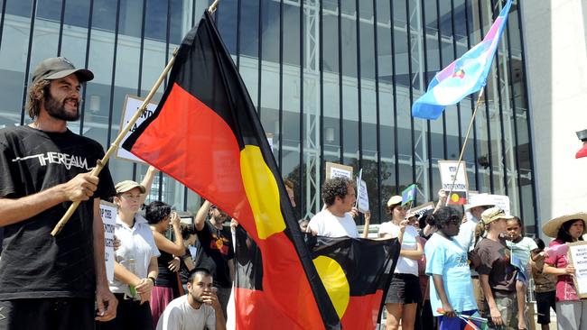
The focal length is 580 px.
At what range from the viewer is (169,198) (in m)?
14.3

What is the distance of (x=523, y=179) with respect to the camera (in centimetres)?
2008

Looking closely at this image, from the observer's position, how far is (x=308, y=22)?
1731 centimetres

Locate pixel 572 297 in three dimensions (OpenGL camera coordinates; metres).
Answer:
(3.36, -1.61, -7.05)

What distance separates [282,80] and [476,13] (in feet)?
27.5

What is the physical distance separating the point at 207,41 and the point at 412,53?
16332 mm

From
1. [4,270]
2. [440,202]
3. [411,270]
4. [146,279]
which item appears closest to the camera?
[4,270]

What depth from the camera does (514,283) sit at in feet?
21.0

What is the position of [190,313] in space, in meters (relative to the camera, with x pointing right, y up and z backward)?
(-0.96, -1.37, -5.41)

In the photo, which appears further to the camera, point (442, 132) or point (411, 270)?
point (442, 132)

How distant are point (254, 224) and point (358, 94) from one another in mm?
14722

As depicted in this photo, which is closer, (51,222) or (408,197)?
(51,222)

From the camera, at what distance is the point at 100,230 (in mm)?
2924

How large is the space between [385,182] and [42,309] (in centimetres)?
1532

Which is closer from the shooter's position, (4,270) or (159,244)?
(4,270)

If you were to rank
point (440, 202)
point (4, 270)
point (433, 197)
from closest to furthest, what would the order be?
point (4, 270), point (440, 202), point (433, 197)

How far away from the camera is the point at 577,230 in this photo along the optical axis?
23.9 feet

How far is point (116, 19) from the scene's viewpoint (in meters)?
14.8

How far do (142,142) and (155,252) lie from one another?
188 centimetres

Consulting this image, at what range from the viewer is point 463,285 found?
5.90m

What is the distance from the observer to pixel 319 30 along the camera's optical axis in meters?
17.4

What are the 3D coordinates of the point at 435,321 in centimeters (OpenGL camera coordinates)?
(188, -207, -772)

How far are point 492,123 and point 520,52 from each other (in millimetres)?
3006
